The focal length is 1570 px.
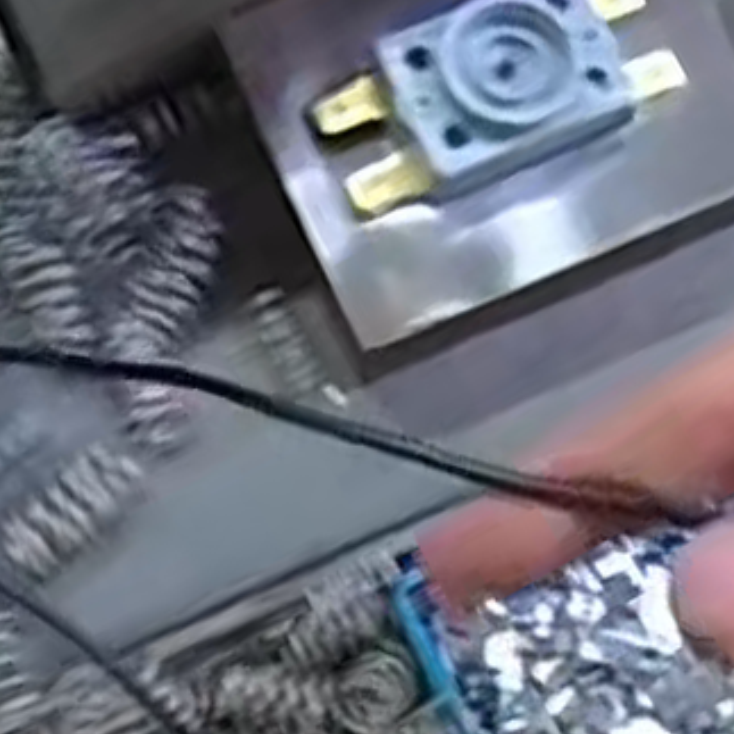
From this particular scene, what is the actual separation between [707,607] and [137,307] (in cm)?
13.3

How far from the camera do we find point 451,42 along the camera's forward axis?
0.263 metres

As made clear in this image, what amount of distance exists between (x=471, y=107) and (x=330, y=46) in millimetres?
30

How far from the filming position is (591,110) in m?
0.265

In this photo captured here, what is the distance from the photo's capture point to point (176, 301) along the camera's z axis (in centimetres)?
28.1

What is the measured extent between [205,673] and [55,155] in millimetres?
100

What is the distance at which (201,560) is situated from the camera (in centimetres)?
28.3

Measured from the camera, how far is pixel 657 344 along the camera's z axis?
290 millimetres

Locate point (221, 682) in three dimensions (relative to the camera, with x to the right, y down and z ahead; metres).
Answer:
(-0.027, 0.058, 0.288)

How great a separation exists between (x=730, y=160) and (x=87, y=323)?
0.380ft

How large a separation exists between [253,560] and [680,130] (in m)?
0.107

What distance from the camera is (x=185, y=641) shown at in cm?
28.1

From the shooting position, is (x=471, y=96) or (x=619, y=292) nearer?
(x=471, y=96)

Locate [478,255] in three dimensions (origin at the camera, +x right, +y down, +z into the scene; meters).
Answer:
(0.019, -0.019, 0.268)

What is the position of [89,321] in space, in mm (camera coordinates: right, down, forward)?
(-50, -8, 280)

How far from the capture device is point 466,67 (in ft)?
0.860

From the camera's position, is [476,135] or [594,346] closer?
[476,135]

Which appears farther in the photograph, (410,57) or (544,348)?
(544,348)

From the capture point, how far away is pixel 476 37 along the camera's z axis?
0.866 ft

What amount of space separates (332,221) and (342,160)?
11mm

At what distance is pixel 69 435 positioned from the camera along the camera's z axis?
11.07 inches
